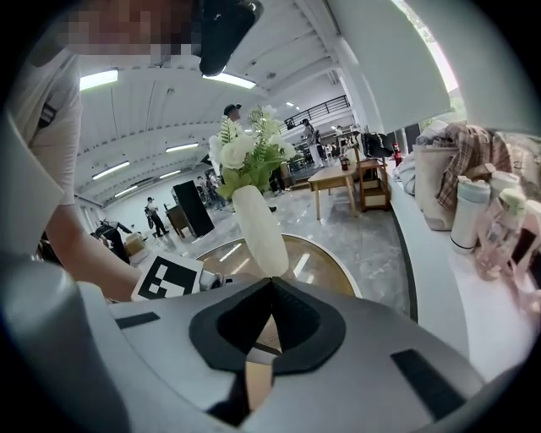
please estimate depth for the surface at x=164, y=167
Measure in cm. ~407.7 centimeters
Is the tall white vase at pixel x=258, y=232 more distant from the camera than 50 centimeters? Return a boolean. false
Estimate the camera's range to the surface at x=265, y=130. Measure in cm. ~20.7 centimeters
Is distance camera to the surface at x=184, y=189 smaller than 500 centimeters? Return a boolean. true
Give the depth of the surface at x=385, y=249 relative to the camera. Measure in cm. ~69.6 centimeters
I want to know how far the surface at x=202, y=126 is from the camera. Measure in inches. ~133.6 inches
